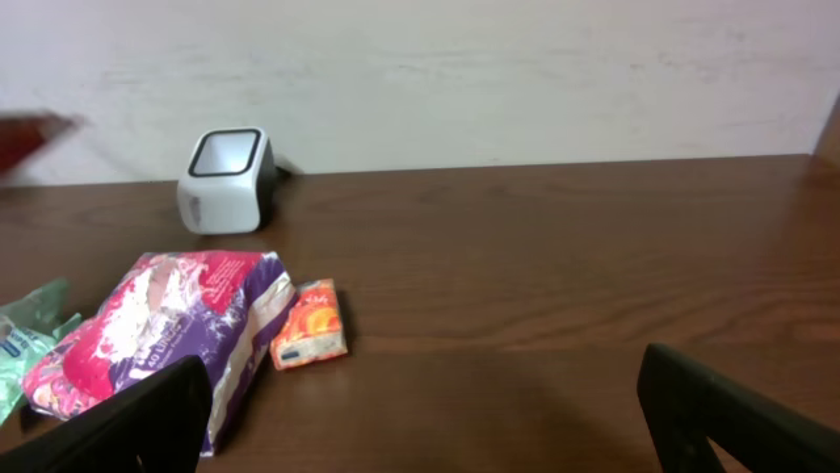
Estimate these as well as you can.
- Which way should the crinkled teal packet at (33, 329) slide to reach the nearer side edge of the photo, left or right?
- left
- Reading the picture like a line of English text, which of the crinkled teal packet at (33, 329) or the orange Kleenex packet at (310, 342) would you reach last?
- the orange Kleenex packet
